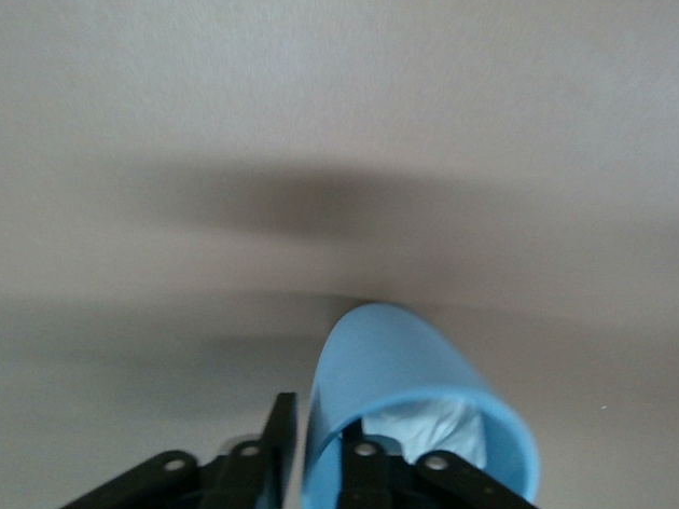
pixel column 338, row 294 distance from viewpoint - 23 centimeters
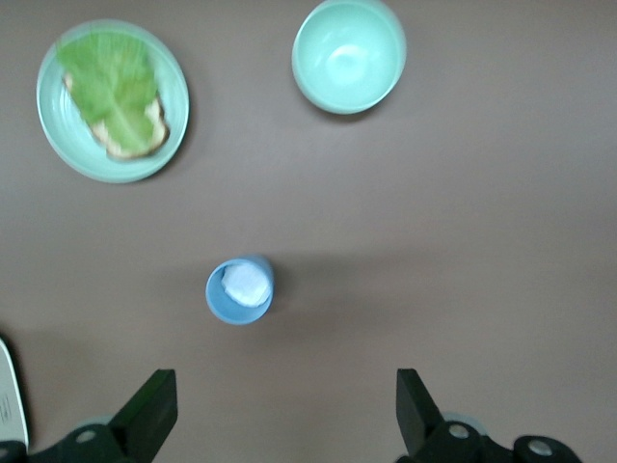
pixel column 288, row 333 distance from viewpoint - 56 centimeters
